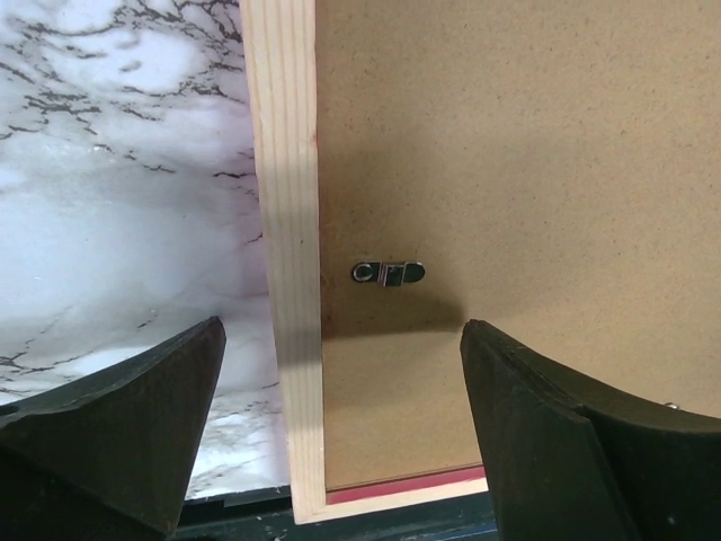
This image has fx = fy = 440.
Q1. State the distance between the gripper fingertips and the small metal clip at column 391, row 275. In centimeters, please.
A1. 2.5 cm

